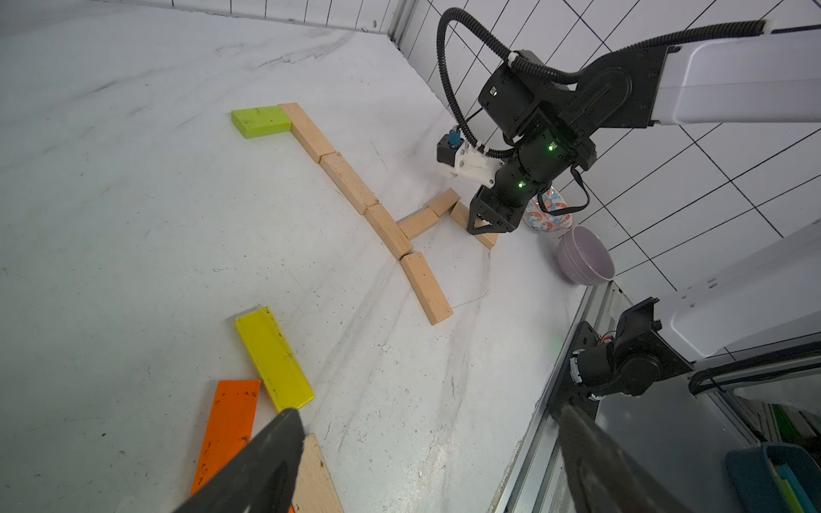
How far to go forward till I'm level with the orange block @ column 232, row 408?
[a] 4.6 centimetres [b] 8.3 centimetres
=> [b]
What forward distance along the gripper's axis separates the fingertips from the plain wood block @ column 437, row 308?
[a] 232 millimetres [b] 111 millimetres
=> [a]
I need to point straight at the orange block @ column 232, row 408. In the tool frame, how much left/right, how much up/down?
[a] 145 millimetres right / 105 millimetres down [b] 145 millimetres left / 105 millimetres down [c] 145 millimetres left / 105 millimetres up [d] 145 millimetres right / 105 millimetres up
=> [b]
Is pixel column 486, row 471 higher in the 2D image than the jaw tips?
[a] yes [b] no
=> [b]
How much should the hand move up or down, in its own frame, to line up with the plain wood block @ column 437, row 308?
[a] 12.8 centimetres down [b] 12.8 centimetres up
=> [a]
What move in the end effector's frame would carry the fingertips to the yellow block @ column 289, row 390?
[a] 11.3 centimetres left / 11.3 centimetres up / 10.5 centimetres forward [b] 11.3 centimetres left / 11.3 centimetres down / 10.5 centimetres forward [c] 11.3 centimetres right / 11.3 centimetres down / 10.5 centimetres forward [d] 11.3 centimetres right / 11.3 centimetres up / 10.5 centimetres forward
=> [b]
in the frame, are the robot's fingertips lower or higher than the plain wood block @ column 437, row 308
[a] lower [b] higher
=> [a]
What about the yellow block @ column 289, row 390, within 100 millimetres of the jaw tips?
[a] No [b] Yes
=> [a]
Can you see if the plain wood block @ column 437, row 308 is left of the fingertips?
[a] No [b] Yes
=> [a]
